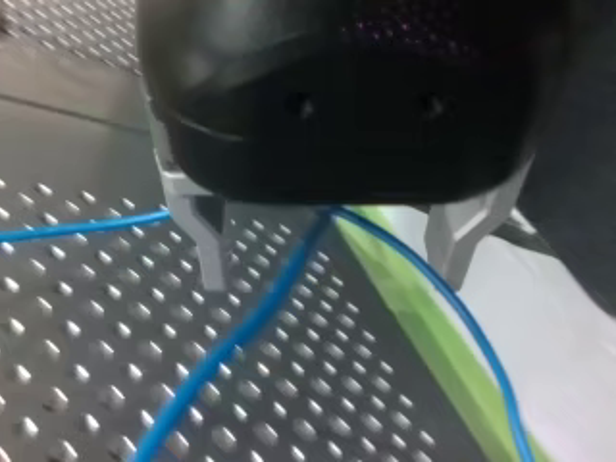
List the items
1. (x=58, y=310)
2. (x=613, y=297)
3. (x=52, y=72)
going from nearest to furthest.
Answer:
(x=58, y=310) → (x=52, y=72) → (x=613, y=297)

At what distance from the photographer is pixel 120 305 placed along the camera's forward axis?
24.2 centimetres

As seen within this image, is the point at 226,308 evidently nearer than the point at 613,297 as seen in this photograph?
Yes

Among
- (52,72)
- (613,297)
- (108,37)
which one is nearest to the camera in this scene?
(52,72)

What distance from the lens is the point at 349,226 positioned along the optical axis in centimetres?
40.2

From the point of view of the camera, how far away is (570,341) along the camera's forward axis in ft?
1.525

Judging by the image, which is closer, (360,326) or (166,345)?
(166,345)

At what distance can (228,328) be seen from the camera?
0.875 feet

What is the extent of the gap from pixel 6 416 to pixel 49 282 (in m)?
0.062

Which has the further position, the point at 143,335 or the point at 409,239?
the point at 409,239

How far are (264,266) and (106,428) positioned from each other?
0.136 metres

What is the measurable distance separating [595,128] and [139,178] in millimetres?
444

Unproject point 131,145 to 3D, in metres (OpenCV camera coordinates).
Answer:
(-0.101, -0.049, 0.334)

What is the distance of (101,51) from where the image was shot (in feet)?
1.302

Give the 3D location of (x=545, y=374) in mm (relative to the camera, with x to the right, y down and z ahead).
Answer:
(162, 98, 404)

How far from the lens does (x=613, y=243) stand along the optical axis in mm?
560

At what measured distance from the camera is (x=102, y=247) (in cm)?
26.2

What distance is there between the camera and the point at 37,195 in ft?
0.866

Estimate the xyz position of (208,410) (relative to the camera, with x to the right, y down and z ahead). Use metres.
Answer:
(-0.039, 0.071, 0.227)

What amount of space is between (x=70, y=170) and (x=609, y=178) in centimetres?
48.4

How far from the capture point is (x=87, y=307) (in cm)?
23.2

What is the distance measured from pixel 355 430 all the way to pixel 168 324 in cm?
9.6

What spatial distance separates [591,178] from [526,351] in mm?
242
